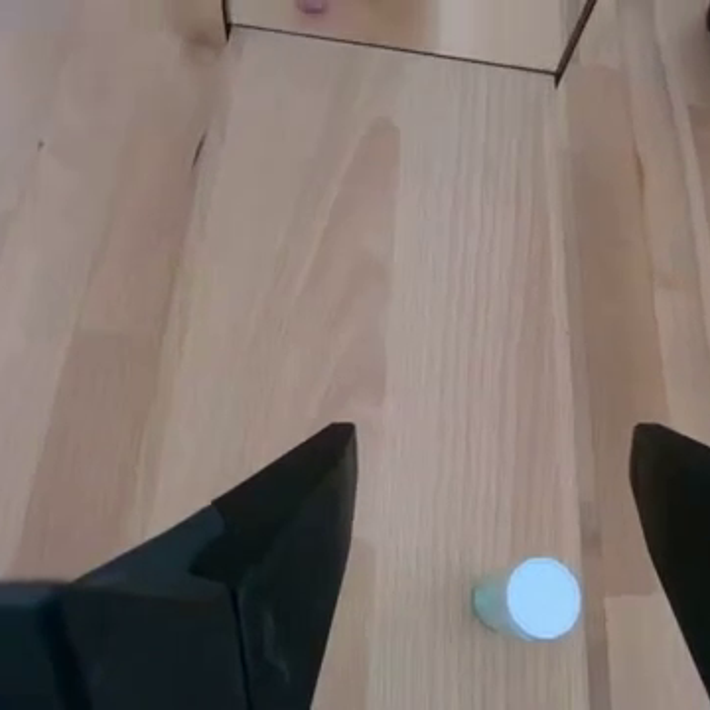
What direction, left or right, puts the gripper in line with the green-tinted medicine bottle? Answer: right
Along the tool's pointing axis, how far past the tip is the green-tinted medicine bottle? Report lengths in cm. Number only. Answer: 7.8
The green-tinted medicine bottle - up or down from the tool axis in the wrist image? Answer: down
